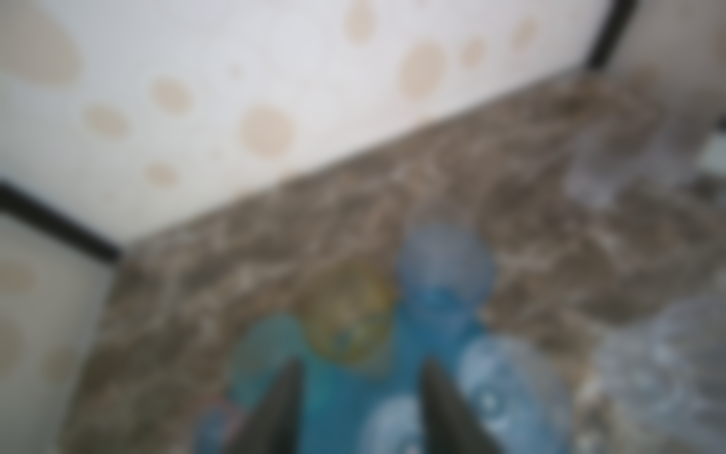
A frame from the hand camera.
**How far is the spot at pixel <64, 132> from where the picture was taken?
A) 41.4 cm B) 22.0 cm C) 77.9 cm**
A

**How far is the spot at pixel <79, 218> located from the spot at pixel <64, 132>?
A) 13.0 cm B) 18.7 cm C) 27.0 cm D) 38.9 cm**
B

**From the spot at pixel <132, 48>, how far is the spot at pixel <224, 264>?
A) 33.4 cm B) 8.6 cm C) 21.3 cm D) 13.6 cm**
A

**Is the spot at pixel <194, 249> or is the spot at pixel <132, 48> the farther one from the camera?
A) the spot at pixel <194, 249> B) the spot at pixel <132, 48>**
A

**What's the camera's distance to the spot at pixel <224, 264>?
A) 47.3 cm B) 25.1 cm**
A

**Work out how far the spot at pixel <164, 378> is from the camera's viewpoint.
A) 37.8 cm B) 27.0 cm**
A

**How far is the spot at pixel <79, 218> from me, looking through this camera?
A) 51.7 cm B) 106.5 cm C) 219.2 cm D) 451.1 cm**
A

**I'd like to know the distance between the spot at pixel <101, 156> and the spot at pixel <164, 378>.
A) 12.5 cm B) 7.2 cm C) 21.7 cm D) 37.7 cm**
D

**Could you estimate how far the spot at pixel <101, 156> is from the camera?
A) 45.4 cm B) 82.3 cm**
A

